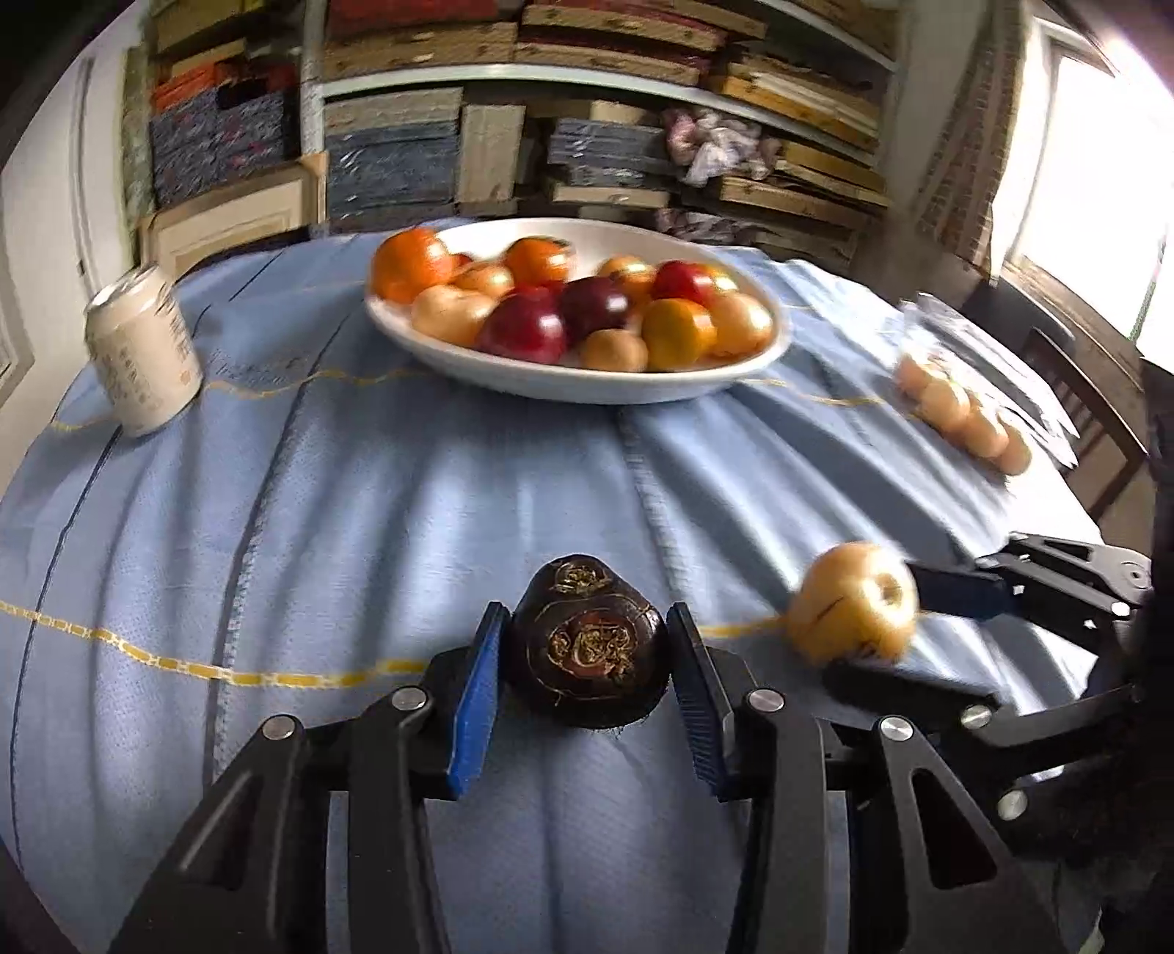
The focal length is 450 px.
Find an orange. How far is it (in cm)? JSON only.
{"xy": [413, 260], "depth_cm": 19.6}
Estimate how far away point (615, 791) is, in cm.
10.5
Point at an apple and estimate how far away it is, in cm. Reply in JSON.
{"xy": [523, 329], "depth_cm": 18.0}
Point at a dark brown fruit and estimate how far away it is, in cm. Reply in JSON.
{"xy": [585, 654], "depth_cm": 10.3}
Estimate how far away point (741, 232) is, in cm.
121.2
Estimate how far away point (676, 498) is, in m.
0.18
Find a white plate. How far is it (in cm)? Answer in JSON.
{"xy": [483, 240], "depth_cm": 30.1}
